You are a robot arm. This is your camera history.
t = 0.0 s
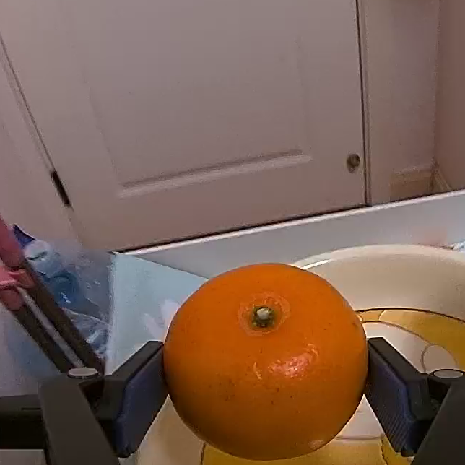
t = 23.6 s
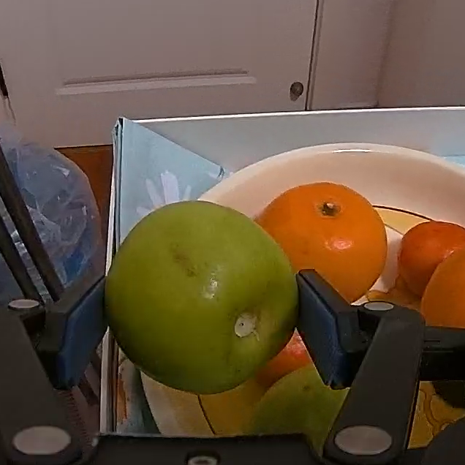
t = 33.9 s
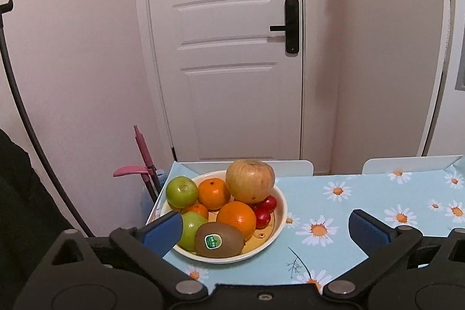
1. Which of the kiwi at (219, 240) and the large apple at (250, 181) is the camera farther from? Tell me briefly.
The large apple is deeper.
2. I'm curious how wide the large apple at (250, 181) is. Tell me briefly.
Maybe 7.2cm.
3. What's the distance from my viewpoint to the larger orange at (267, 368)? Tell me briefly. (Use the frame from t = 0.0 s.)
It's 12.1cm away.
